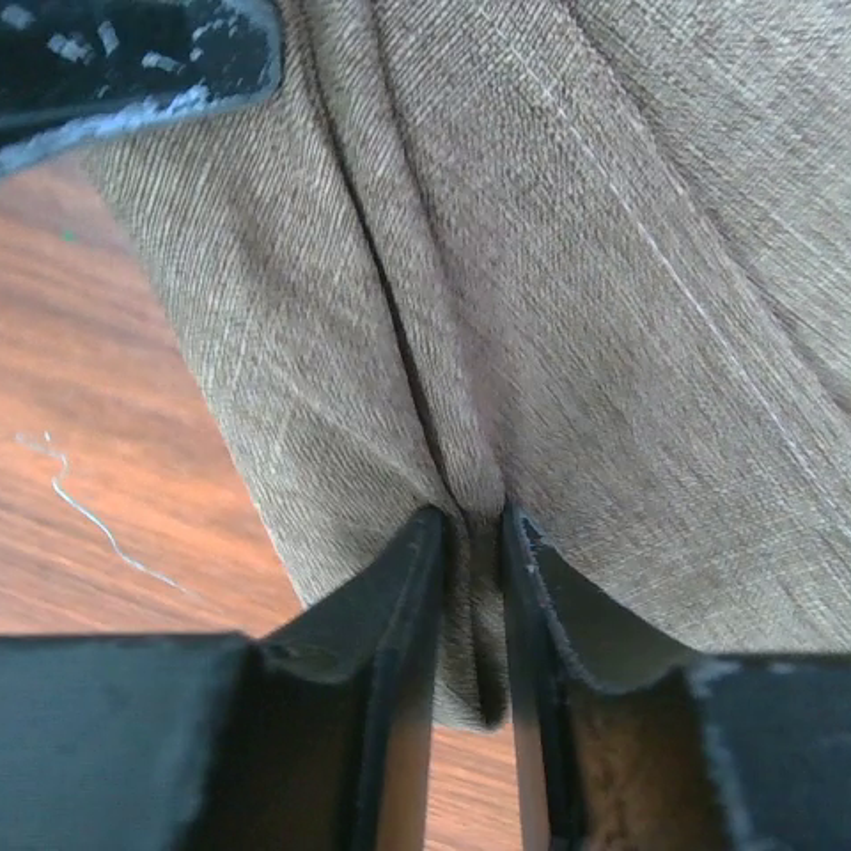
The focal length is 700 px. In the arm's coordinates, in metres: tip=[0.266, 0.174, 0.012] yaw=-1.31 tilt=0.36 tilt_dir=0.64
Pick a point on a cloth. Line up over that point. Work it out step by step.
Cloth: at (662, 273)
Where the gripper would land: (470, 520)
Gap right in the picture ≈ 0.033 m
Gap up in the picture ≈ 0.056 m
Picture right, in the arm's axes = (cos(yaw), sin(yaw)) = (cos(-1.31), sin(-1.31)) = (0.258, -0.966)
Picture up, in the arm's axes = (-sin(yaw), cos(yaw)) = (0.966, 0.258)
Move = gap right × picture right + gap up × picture up = 0.033 × (0.258, -0.966) + 0.056 × (0.966, 0.258) = (0.063, -0.017) m
Target = tip + move = (0.266, 0.174) + (0.063, -0.017) = (0.329, 0.157) m
Length of the move = √(0.063² + (-0.017)²) = 0.065 m
Lined up before moving (within 0.02 m)? 0.065 ≥ 0.02, so no
